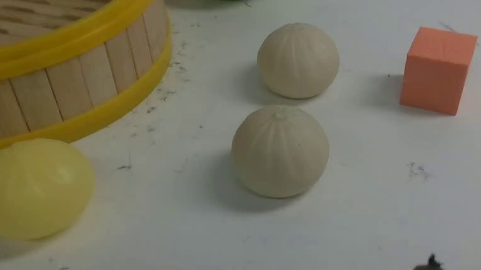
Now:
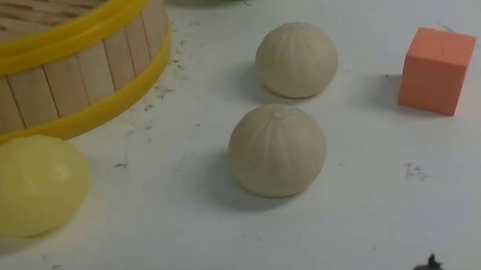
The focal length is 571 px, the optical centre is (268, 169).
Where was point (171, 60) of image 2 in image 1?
[173, 62]
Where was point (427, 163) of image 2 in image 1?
[429, 162]
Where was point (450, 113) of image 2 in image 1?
[452, 113]
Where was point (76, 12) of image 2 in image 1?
[78, 15]
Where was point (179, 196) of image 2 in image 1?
[183, 198]
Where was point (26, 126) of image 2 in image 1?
[29, 129]
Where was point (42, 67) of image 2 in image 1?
[45, 70]
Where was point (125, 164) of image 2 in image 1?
[129, 166]
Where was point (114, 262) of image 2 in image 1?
[119, 264]
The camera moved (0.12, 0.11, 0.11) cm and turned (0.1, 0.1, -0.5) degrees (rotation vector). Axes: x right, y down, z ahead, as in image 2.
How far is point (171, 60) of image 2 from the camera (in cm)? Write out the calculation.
Match in image 1: (173, 62)
Lens distortion: small
Without the rotation = (173, 62) rotated by (-0.1, -0.1, 0.5) degrees = (173, 62)
Parallax in x = 173 - 171 = 2 px, too small to triangulate
Estimated depth ≈ 39.6 cm
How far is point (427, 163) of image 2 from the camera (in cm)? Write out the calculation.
Match in image 1: (429, 162)
Lens distortion: small
Without the rotation = (429, 162) rotated by (-0.1, -0.1, 0.5) degrees = (428, 164)
Parallax in x = 428 - 427 = 1 px, too small to triangulate
Estimated depth ≈ 30.9 cm
